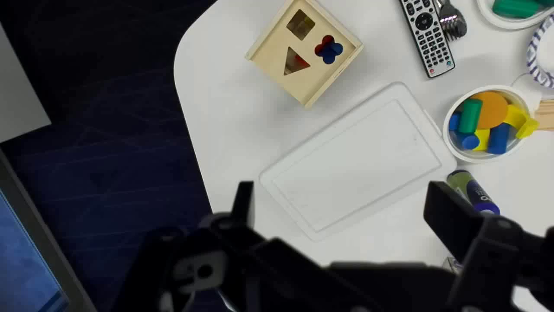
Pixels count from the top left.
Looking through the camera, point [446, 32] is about 58.1cm away.
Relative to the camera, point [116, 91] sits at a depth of 159.9cm.
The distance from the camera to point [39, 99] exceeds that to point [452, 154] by 112.5cm.
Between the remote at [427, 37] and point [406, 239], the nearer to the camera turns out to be the remote at [427, 37].
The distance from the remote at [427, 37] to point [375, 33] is 9.2cm.
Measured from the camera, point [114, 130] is 169.3cm away.
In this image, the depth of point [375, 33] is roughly 61.0cm.
